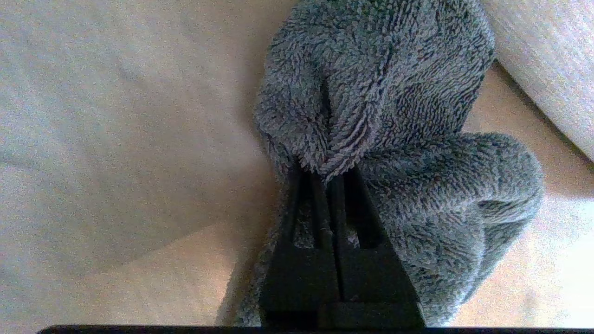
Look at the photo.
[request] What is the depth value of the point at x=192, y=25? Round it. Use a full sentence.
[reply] Looking through the camera, the point at x=192, y=25 is about 14 cm away.
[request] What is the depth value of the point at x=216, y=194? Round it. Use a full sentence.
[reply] Looking through the camera, the point at x=216, y=194 is about 15 cm away.
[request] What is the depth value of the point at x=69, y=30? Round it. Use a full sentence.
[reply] Looking through the camera, the point at x=69, y=30 is about 13 cm away.
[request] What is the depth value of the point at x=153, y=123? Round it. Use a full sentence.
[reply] Looking through the camera, the point at x=153, y=123 is about 14 cm away.
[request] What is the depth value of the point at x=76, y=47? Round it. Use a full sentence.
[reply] Looking through the camera, the point at x=76, y=47 is about 13 cm away.
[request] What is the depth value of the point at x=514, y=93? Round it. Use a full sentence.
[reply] Looking through the camera, the point at x=514, y=93 is about 19 cm away.
